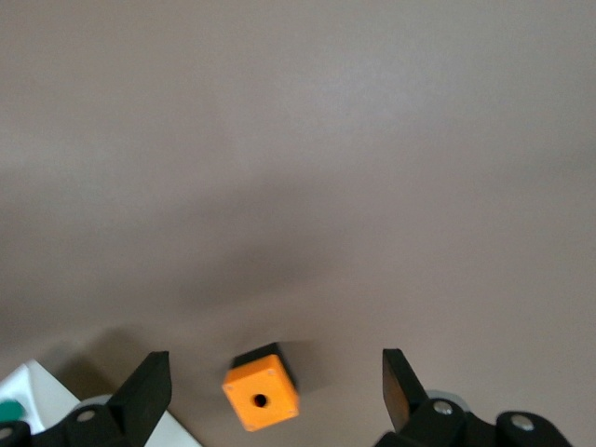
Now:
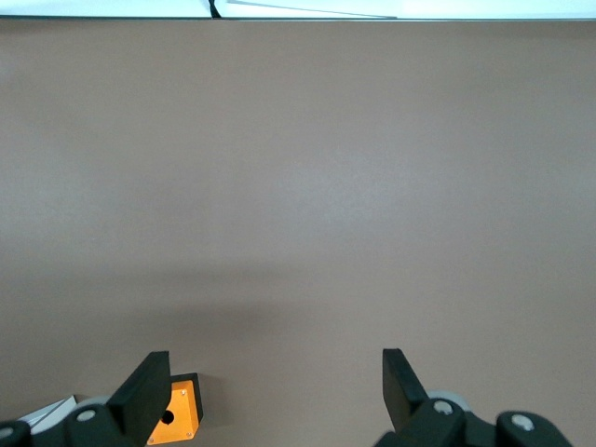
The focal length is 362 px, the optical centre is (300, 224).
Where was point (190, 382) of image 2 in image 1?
[273, 356]
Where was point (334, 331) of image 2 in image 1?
[429, 254]
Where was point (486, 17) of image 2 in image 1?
out of view
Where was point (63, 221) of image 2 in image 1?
[62, 214]
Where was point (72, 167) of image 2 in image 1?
[43, 144]
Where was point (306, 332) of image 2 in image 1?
[395, 266]
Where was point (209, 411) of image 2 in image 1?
[304, 376]
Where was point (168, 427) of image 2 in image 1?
[265, 410]
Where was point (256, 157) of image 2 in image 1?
[269, 57]
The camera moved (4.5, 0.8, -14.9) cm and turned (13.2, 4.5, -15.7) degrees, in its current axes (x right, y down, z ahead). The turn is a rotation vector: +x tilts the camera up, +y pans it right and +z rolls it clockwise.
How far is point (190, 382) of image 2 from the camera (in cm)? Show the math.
Match in image 1: (273, 356)
Lens distortion: small
Without the rotation = (273, 356) rotated by (-13.2, -4.5, 15.7) degrees = (187, 444)
Disparity in y = 444 - 382 = 62 px
Pixels from centre = 444 - 224 = 220 px
Depth = (focal length * move down - pixels from centre * move ahead) / disparity = (362 * 0.8 - 220 * (-14.9)) / 62 = (289.6 - (-3278)) / 62 = 3567.6 / 62 = 57.5 cm
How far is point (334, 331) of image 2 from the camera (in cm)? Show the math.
Match in image 1: (429, 254)
Lens distortion: small
Without the rotation = (429, 254) rotated by (-13.2, -4.5, 15.7) degrees = (380, 370)
Disparity in x = 380 - 334 = 46 px
Pixels from centre = 380 - 300 = 80 px
Depth = (focal length * move right - pixels from centre * move ahead) / disparity = (362 * 4.5 - 80 * (-14.9)) / 46 = (1629 - (-1192)) / 46 = 2821 / 46 = 61.3 cm
